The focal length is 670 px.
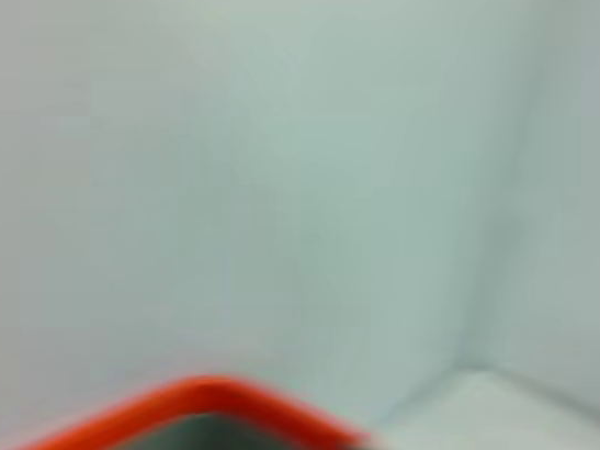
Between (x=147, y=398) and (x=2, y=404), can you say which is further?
(x=147, y=398)

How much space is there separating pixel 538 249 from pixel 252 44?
1.744 ft

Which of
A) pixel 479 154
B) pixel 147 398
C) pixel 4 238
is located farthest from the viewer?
pixel 479 154

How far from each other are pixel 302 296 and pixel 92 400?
0.664ft

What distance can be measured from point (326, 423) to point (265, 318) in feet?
0.391

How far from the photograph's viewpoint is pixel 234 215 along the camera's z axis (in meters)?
0.456

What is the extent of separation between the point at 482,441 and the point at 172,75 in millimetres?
564

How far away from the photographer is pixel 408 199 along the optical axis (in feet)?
2.120

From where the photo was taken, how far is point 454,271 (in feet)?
2.607

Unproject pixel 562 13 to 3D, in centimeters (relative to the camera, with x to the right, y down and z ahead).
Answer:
(28.4, -22.9, 74.3)

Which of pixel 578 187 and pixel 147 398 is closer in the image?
pixel 147 398

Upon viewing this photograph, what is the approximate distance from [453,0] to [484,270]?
388 millimetres

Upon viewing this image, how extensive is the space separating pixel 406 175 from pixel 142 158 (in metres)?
0.310

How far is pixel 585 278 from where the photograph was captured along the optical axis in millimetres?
795

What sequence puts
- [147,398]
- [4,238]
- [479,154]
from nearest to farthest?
[4,238], [147,398], [479,154]

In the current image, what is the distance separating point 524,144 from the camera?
80.2 cm

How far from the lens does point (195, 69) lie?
0.391 m

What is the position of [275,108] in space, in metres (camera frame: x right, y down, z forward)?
(-0.016, -0.079, 0.453)

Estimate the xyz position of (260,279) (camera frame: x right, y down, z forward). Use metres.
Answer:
(-0.030, 0.041, 0.504)

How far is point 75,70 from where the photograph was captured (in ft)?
1.103

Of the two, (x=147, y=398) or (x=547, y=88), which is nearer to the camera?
(x=147, y=398)

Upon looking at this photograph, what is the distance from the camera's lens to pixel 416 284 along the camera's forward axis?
0.725m

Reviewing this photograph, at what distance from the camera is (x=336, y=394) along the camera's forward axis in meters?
0.659
